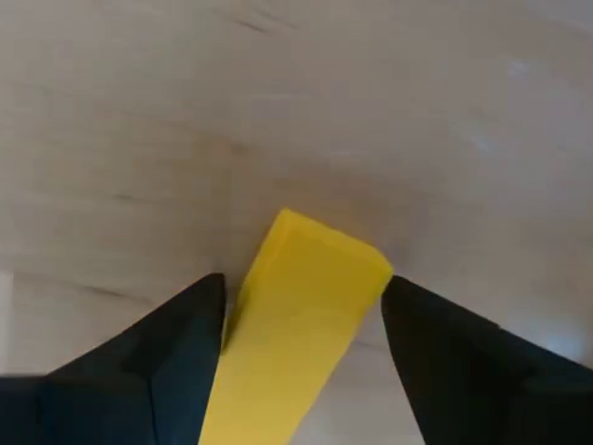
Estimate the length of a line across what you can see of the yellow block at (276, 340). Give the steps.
Real size ≈ 2.8 cm
Edge pixels: (236, 320), (333, 369)
Size in pixels = √((333 - 236)² + (369 - 320)²) = 109 px
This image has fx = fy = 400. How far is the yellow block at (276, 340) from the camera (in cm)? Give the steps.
Depth = focal length × real size / size in pixels = 400 × 2.8 / 109 = 10.3 cm
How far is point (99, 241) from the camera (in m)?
0.103
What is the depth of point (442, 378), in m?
0.074
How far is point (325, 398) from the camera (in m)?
0.124
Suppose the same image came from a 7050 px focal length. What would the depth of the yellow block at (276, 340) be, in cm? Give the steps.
Depth = focal length × real size / size in pixels = 7050 × 2.8 / 109 = 181.1 cm
